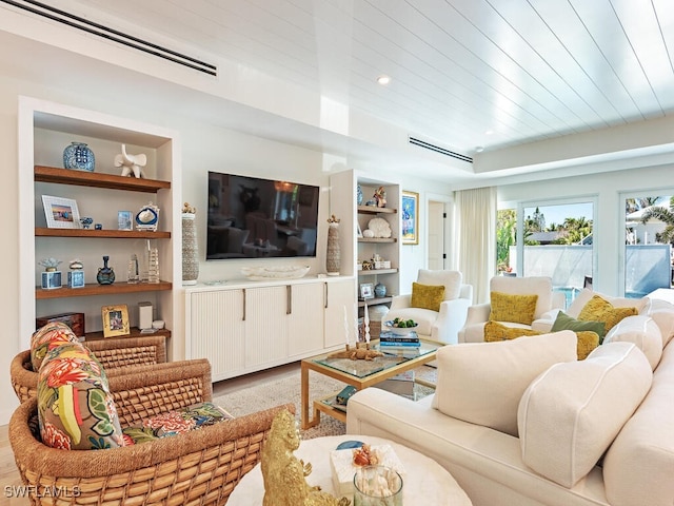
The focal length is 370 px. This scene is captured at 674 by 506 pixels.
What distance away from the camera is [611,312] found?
7.42ft

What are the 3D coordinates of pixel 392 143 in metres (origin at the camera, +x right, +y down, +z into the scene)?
(0.63, -1.25, 4.23)

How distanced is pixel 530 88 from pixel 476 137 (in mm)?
1453

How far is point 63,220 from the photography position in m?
2.60

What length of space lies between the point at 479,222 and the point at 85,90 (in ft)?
18.1

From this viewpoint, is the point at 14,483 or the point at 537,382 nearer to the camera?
the point at 537,382

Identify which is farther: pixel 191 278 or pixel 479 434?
pixel 191 278

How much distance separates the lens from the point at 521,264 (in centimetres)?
595

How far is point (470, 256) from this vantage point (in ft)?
20.7

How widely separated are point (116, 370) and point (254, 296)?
1.64 m

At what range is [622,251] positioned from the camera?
4922 mm

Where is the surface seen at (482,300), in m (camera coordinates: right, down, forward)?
(2.40, 0.79, 6.08)

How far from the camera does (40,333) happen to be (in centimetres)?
142

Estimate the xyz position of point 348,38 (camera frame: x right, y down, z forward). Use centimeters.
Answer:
(7, -143, 247)

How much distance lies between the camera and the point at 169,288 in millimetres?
2887

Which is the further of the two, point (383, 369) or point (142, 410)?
point (383, 369)

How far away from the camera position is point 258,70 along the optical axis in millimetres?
2971

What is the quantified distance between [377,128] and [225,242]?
2.04m

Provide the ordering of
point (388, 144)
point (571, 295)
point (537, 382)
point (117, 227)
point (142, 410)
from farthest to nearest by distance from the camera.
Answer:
point (571, 295), point (388, 144), point (117, 227), point (142, 410), point (537, 382)

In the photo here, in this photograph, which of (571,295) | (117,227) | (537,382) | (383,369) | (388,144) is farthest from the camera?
(571,295)

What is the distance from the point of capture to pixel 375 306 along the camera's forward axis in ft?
16.1

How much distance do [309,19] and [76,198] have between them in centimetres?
212

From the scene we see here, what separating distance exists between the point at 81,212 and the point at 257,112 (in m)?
1.57
